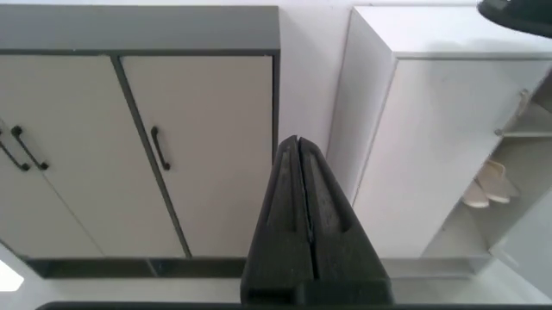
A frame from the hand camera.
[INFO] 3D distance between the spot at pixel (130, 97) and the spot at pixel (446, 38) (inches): 21.5
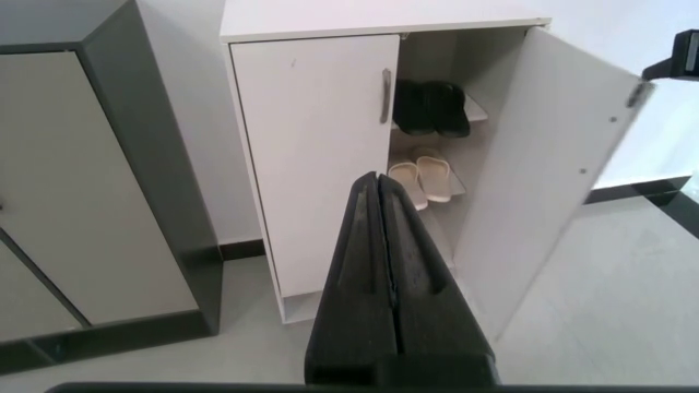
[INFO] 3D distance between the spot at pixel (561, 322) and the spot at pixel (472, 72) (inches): 29.6
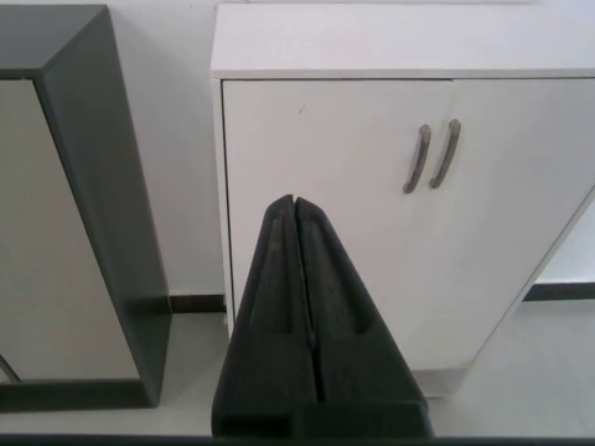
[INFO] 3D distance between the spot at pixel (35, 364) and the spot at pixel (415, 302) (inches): 27.8
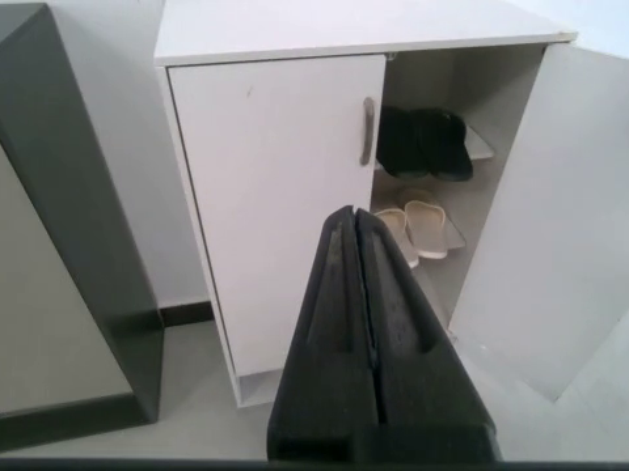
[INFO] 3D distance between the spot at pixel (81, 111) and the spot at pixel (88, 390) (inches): 19.6
